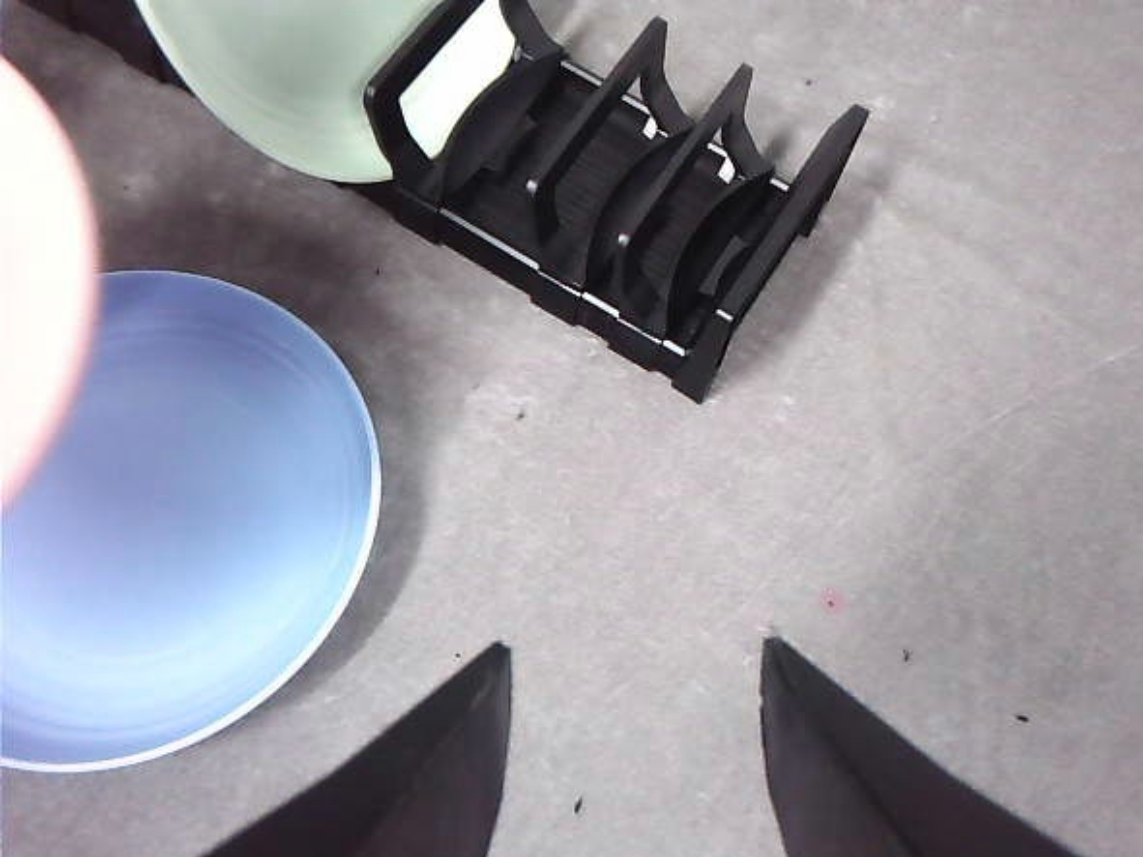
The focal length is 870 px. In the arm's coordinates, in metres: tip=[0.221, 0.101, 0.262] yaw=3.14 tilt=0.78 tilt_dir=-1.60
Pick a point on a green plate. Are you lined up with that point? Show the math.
Green plate: pixel (293, 80)
Going straight down, the gripper lands at: (614, 777)
Gap right in the image ~ -0.137 m
Gap up in the image ~ 0.264 m
Image right, in the arm's axes = (cos(yaw), sin(yaw)) = (cos(3.14), sin(3.14)) = (-1.000, 0.002)
Image up, in the arm's axes = (-sin(yaw), cos(yaw)) = (-0.002, -1.000)
Move = gap right * image right + gap up * image up = -0.137 * (-1.000, 0.002) + 0.264 * (-0.002, -1.000) = (0.136, -0.264) m
New position = tip + move = (0.221, 0.101) + (0.136, -0.264) = (0.357, -0.163) m
Length of the move = sqrt(0.136**2 + (-0.264)**2) = 0.297 m
Lined up (within 0.02 m)? 0.297 >= 0.02, so no
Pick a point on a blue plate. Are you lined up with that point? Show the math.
Blue plate: pixel (165, 525)
Going straight down, the gripper lands at: (614, 777)
Gap right in the image ~ -0.186 m
Gap up in the image ~ 0.095 m
Image right, in the arm's axes = (cos(yaw), sin(yaw)) = (cos(3.14), sin(3.14)) = (-1.000, 0.002)
Image up, in the arm's axes = (-sin(yaw), cos(yaw)) = (-0.002, -1.000)
Move = gap right * image right + gap up * image up = -0.186 * (-1.000, 0.002) + 0.095 * (-0.002, -1.000) = (0.186, -0.095) m
New position = tip + move = (0.221, 0.101) + (0.186, -0.095) = (0.407, 0.006) m
Length of the move = sqrt(0.186**2 + (-0.095)**2) = 0.209 m
Lined up (within 0.02 m)? 0.209 >= 0.02, so no
